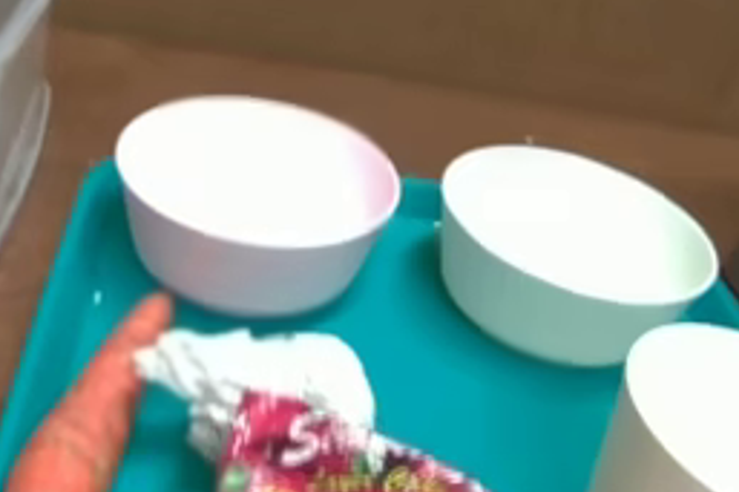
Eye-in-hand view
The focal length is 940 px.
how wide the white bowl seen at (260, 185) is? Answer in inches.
4.3 inches

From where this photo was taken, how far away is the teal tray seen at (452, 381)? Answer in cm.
37.0 centimetres

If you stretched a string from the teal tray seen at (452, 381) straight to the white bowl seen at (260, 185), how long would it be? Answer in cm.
12.8 centimetres

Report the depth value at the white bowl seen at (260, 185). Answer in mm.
433 millimetres

